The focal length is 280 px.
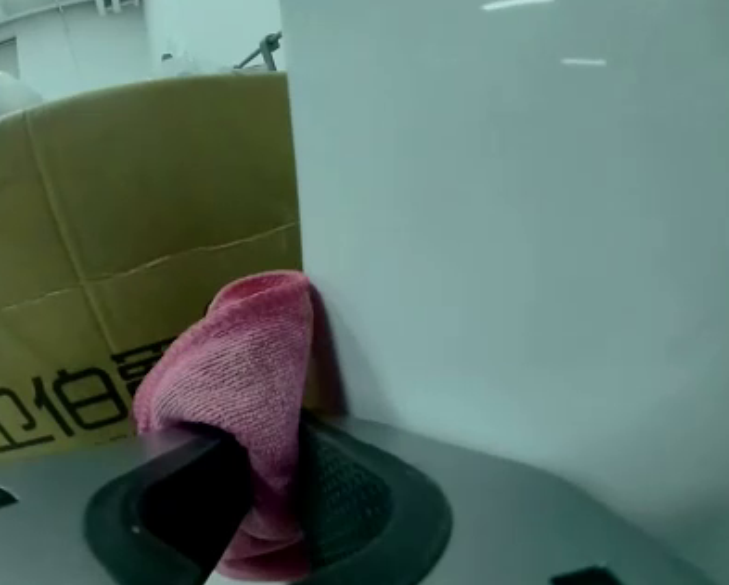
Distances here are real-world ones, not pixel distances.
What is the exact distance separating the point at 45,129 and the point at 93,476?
7.48 inches

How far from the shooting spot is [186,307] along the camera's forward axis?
19.2cm

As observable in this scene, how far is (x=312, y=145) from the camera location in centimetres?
9.5

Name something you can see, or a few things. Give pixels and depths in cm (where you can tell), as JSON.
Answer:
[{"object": "crumpled pink microfibre cloth", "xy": [242, 359], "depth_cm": 8.1}, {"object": "smooth white ceramic toilet", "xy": [577, 173]}]

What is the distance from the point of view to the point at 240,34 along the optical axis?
467mm

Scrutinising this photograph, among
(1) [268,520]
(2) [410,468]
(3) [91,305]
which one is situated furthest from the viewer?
(3) [91,305]

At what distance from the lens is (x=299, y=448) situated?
0.09 meters

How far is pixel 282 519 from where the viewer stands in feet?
0.30

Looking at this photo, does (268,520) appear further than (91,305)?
No

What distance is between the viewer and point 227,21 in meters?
0.48

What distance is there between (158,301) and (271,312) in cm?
14.9

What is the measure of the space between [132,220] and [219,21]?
32.93 inches

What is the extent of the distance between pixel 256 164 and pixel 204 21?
0.97m

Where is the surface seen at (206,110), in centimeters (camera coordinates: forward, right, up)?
(14.4, -9.8, 12.3)

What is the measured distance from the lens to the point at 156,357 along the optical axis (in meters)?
0.19

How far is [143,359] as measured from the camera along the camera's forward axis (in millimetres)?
183

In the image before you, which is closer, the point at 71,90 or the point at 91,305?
the point at 91,305

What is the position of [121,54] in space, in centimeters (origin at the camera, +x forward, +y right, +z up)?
(172.3, -255.2, 276.1)
